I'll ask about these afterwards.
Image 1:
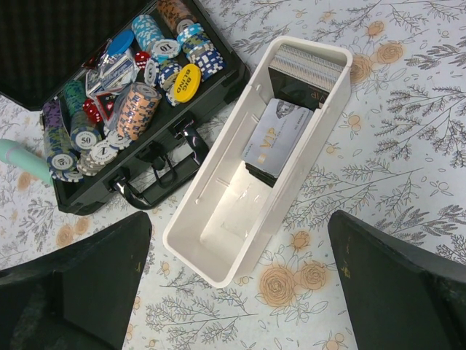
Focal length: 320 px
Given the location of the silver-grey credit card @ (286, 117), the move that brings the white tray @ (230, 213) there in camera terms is 2.6 inches to the right, 4.5 inches up and 0.6 inches back.
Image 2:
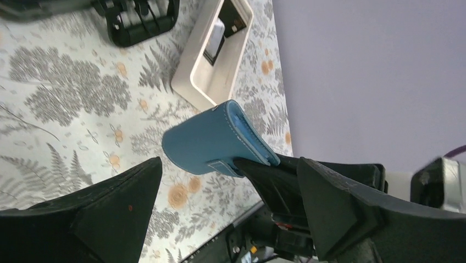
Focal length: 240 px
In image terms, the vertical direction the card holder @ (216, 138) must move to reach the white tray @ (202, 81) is up.
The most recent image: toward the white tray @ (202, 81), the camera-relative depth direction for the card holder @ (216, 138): farther
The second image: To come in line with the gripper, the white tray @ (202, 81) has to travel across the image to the right.
